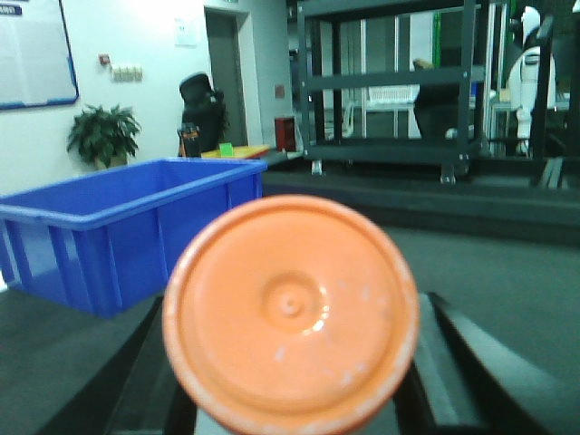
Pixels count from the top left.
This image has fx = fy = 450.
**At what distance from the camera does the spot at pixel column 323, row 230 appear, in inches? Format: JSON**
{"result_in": 4.1}

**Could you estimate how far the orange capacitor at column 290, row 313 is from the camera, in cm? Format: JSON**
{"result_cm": 9.4}

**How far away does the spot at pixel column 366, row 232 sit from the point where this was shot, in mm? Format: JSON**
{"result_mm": 102}

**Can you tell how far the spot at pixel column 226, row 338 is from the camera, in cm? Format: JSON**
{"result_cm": 8.9}

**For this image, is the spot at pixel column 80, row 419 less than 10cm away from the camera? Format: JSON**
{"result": true}

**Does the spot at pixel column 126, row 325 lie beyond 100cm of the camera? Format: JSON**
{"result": false}

